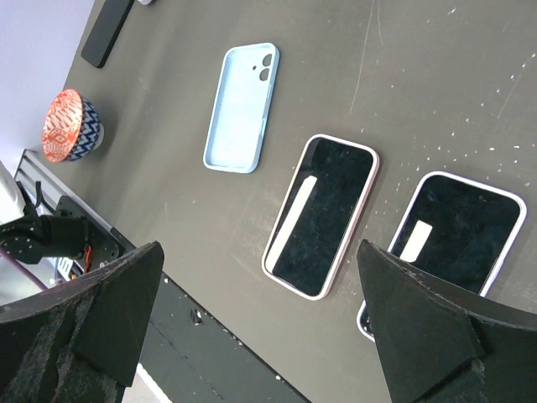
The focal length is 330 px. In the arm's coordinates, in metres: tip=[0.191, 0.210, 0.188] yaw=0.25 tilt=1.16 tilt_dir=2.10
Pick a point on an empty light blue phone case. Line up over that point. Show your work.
Empty light blue phone case: pixel (242, 107)
Going straight down, the gripper lands at: (363, 261)
Offset right in the image: about -0.132 m
Offset up in the image: about 0.181 m
Image right, in the arm's axes = (cos(yaw), sin(yaw)) = (cos(0.25), sin(0.25)) = (0.969, 0.247)
Image up, in the arm's axes = (-sin(yaw), cos(yaw)) = (-0.247, 0.969)
Move = offset right * image right + offset up * image up = -0.132 * (0.969, 0.247) + 0.181 * (-0.247, 0.969) = (-0.173, 0.143) m
Goal = tip + move = (0.191, 0.210) + (-0.173, 0.143) = (0.018, 0.353) m
Distance to move = sqrt((-0.173)^2 + 0.143^2) = 0.224 m
Lined up before moving (within 0.02 m)? 0.224 >= 0.02, so no
